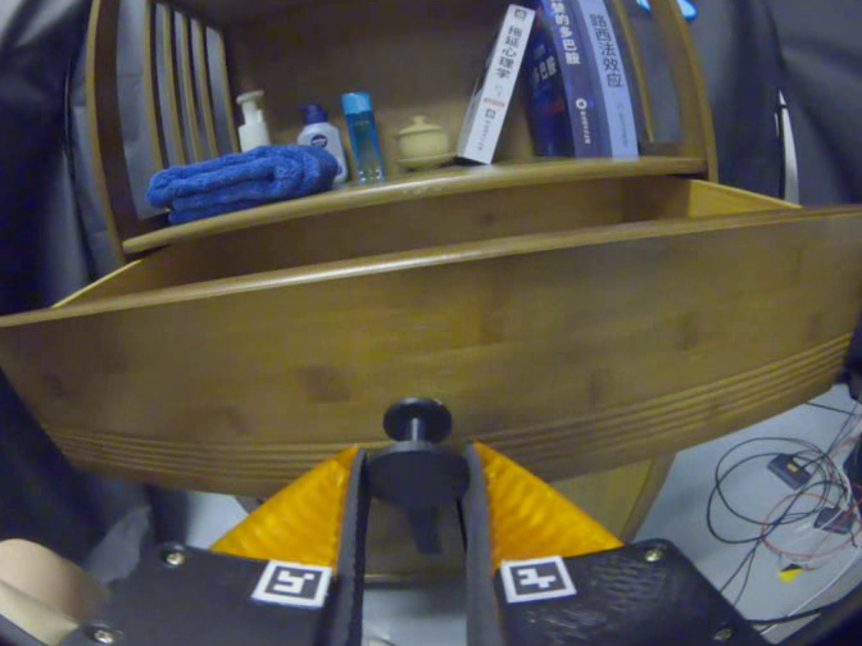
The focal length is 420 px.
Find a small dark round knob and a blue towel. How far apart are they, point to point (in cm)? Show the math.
Small dark round knob: pixel (418, 417), depth: about 14.6 cm
Blue towel: pixel (276, 173), depth: about 35.0 cm
Offset in the image plane: about 22.1 cm
Depth offset = 35.0 - 14.6 = 20.4 cm
Distance = sqrt(offset in the image plane^2 + depth offset^2) = sqrt(22.1^2 + 20.4^2) = 30.1 cm
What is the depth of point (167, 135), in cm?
41.3
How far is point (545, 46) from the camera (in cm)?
40.3
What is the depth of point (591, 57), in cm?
36.2
